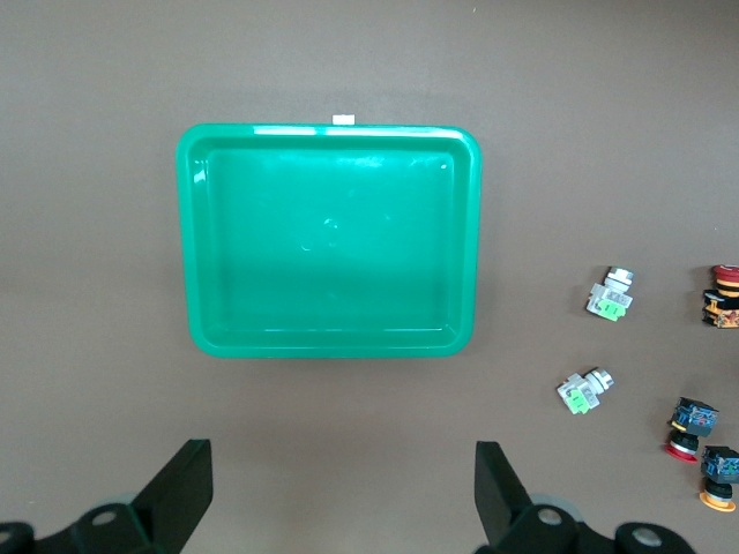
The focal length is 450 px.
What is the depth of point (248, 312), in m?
0.547
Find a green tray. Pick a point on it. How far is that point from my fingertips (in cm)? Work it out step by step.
Where the fingertips would meet: pixel (344, 451), depth ≈ 16.4 cm
Green tray: pixel (329, 239), depth ≈ 53.2 cm
Forward = object depth - fingertip depth = 53.2 - 16.4 = 36.8 cm
Right of the fingertips ≈ -4.1 cm
Down from the fingertips ≈ -11.3 cm
Total distance = √(forward² + right² + down²) = √(36.8² + (-4.1)² + (-11.3)²) = 38.7 cm
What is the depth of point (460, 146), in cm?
49.9
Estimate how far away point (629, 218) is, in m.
0.542
